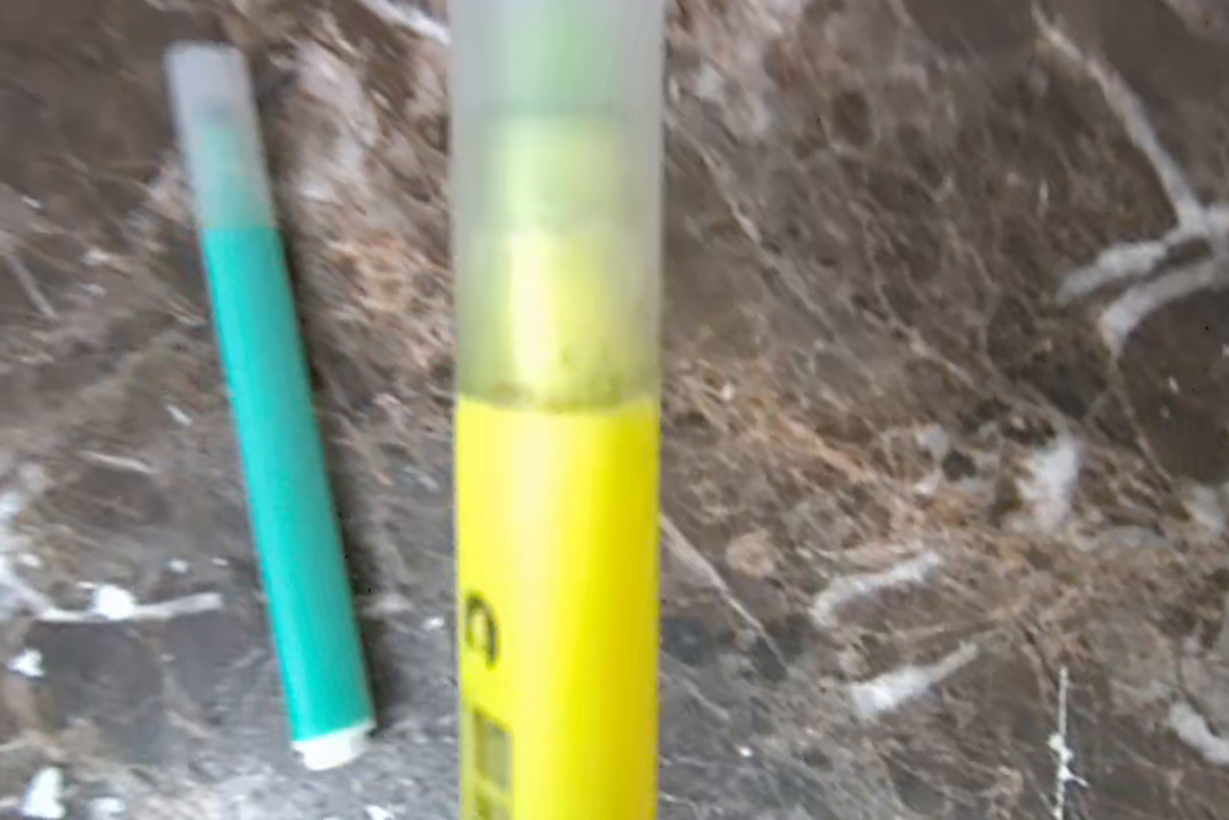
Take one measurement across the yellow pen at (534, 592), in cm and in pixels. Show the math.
Actual span ≈ 1.4 cm
Edges: (457, 592), (659, 592)
Span in pixels = 659 - 457 = 202 px
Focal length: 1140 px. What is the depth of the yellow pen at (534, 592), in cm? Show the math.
Depth = focal length * actual span / span in pixels = 1140 * 1.4 / 202 = 7.9 cm
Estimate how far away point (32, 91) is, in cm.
25.0
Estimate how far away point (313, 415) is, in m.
0.228
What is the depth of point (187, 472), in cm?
23.4
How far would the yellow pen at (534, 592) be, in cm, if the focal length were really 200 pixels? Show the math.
Depth = focal length * actual span / span in pixels = 200 * 1.4 / 202 = 1.4 cm
